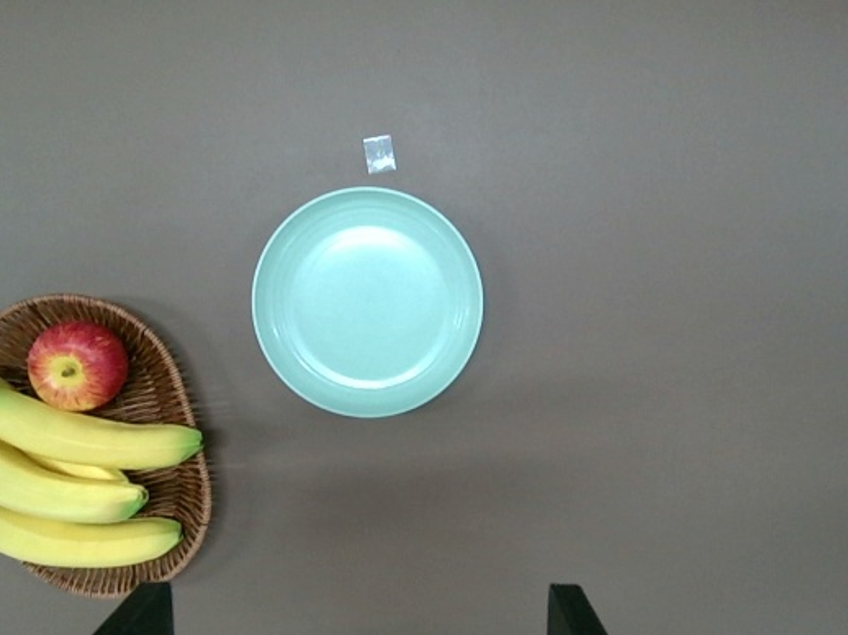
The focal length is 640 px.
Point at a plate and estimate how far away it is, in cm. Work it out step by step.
Position in the image: (367, 283)
Opposite edges: (252, 301), (482, 301)
Apparent size = 482 - 252 = 230 px
True size ≈ 19.6 cm
Distance from the camera = focal length · true size / apparent size = 640 · 19.6 / 230 = 54.5 cm
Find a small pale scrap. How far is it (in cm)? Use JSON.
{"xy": [377, 146], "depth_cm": 54.6}
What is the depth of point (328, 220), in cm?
54.6
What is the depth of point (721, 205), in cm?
54.9
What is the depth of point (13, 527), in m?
0.523
